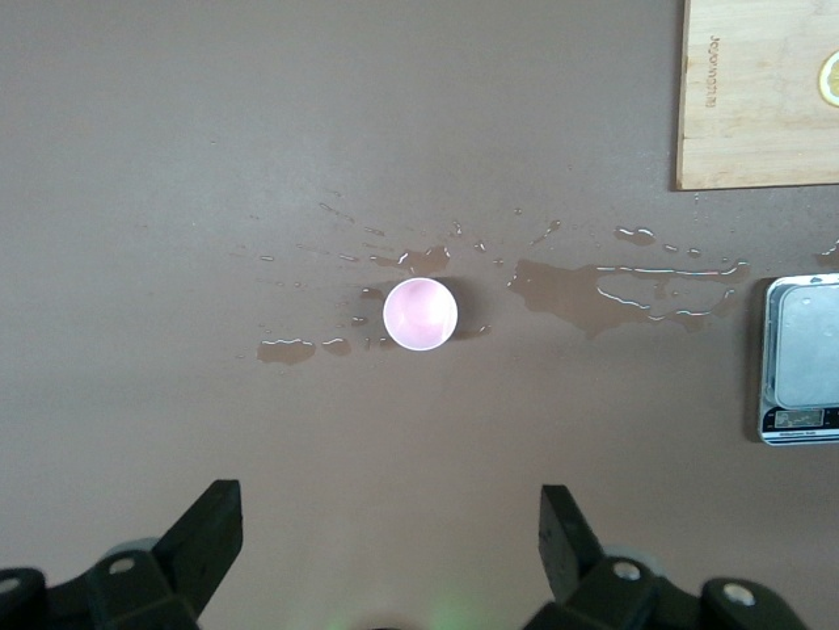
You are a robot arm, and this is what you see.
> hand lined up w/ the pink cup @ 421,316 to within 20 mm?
No
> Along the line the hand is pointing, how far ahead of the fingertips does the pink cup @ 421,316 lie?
About 0.390 m, forward only.
